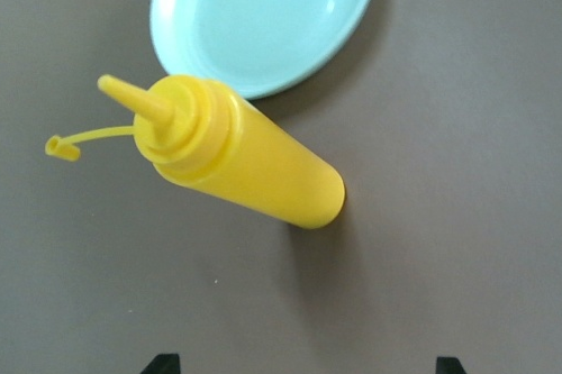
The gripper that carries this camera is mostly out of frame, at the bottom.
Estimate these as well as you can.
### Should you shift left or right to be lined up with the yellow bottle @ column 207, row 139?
left

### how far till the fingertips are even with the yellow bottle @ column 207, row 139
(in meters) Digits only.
0.013

